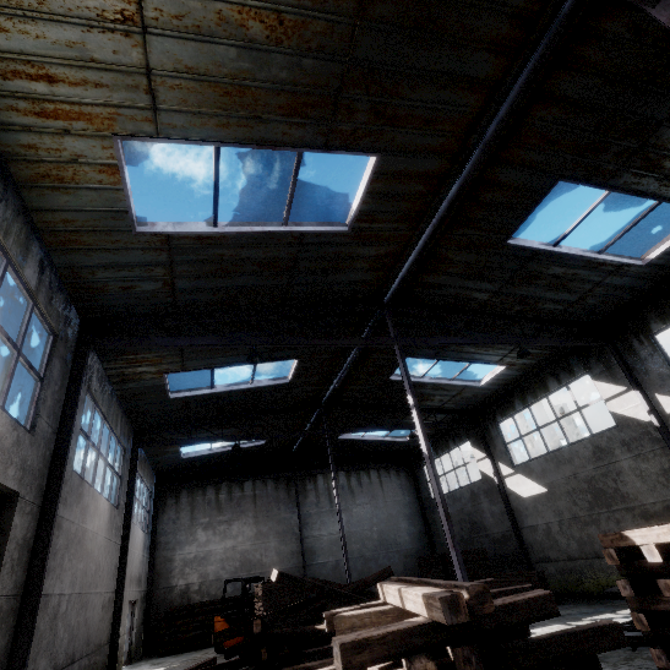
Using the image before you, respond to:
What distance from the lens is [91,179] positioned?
6.12m

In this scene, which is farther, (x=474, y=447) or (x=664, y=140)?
(x=474, y=447)

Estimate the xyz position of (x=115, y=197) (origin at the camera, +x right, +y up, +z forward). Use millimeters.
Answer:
(-3783, 2364, 6522)

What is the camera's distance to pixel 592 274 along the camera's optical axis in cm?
1144

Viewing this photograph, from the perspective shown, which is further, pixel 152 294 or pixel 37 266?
pixel 152 294

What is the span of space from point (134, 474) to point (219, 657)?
24.1 feet

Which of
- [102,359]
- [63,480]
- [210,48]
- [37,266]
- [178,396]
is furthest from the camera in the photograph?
[178,396]

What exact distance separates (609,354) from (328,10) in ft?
45.0

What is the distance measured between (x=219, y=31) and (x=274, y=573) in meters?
10.4

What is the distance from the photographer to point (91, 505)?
10.0 m

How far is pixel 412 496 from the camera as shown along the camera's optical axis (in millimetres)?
25601

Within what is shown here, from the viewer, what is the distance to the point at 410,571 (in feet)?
76.4

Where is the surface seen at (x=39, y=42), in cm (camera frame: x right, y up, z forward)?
(-357, 353, 448)

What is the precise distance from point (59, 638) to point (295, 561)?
15653mm

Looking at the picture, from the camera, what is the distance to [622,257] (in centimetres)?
1106

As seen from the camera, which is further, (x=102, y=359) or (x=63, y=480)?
(x=102, y=359)

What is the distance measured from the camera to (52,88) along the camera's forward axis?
4.92 meters

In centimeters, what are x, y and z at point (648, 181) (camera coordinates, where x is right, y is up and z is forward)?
(682, 336, 876)

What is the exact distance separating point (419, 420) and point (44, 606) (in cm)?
851

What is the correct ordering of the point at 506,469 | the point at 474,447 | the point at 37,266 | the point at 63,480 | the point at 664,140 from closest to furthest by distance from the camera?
the point at 37,266
the point at 63,480
the point at 664,140
the point at 506,469
the point at 474,447

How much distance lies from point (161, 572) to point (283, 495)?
23.8 feet

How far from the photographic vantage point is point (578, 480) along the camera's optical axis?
588 inches

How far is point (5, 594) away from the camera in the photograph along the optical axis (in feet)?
19.0
